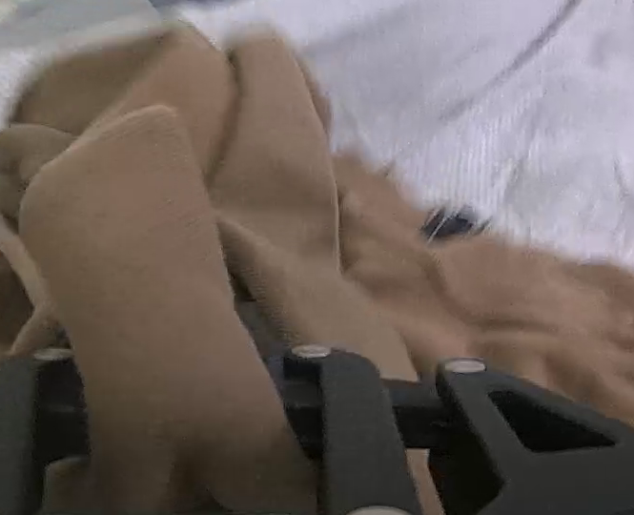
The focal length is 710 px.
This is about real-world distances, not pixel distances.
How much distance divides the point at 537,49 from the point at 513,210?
0.180 metres

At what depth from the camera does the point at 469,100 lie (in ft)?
1.792

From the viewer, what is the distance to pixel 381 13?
0.524 m

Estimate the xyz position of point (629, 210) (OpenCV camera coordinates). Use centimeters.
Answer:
(22.1, -2.6, 46.3)

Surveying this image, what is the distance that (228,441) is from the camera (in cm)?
9.4

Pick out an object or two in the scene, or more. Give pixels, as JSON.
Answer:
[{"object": "garment", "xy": [572, 317]}]

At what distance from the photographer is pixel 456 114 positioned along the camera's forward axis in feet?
1.775

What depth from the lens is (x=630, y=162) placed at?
1.621ft

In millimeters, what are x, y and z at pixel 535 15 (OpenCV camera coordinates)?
(204, -208, 592)

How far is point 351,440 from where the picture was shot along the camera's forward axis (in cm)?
7.8

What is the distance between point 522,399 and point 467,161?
44.9 cm

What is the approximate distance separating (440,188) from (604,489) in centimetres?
45.3

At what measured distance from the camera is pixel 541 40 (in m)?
0.589

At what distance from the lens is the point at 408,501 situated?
6.6 centimetres

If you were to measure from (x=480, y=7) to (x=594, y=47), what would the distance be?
0.375ft
